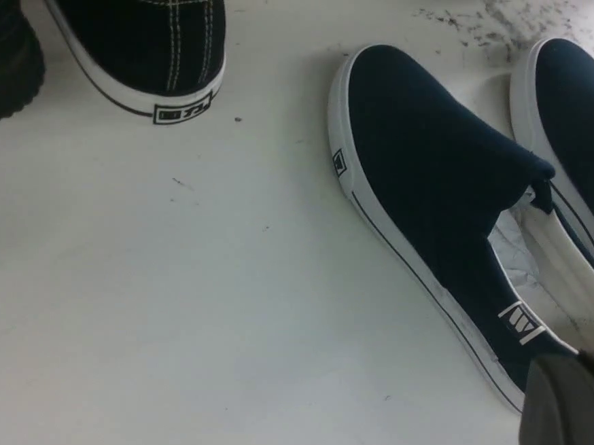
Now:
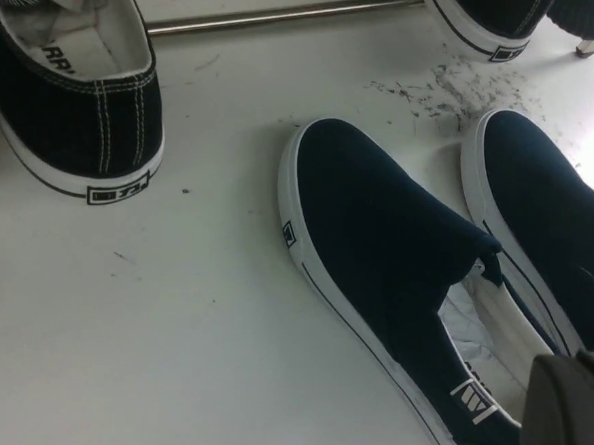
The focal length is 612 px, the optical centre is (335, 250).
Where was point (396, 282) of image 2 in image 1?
[447, 208]
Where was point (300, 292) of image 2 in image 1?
[349, 219]
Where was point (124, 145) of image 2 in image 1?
[192, 60]
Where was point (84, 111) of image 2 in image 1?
[156, 26]
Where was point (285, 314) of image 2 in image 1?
[335, 240]
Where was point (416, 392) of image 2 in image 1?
[463, 315]
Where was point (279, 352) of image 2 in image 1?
[330, 275]
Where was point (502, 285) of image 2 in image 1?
[552, 213]
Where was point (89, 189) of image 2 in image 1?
[156, 107]
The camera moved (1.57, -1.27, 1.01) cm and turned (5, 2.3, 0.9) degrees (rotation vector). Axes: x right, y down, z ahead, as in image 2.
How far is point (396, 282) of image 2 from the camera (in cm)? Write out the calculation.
Same point in image 1: (447, 208)
Lens distortion: small
With the camera's turn undone = (447, 208) rotated by (-5, -2.3, -0.9) degrees = (421, 260)
Shift in x = 421 − 396 = 25 px
Pixels from centre = 421 − 335 = 86 px
Depth = (focal length × move right − pixels from centre × move ahead) / shift = (612 × 1.57 − 86 × 1.01) / 25 = (960.84 − 86.86) / 25 = 873.98 / 25 = 35.0 cm
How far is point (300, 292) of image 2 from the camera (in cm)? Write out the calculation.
Same point in image 1: (349, 219)
Lens distortion: small
With the camera's turn undone = (349, 219) rotated by (-5, -2.3, -0.9) degrees = (324, 272)
Shift in x = 324 − 300 = 24 px
Pixels from centre = 324 − 335 = -11 px
Depth = (focal length × move right − pixels from centre × move ahead) / shift = (612 × 1.57 − (-11) × 1.01) / 24 = (960.84 − (-11.11)) / 24 = 971.95 / 24 = 40.5 cm
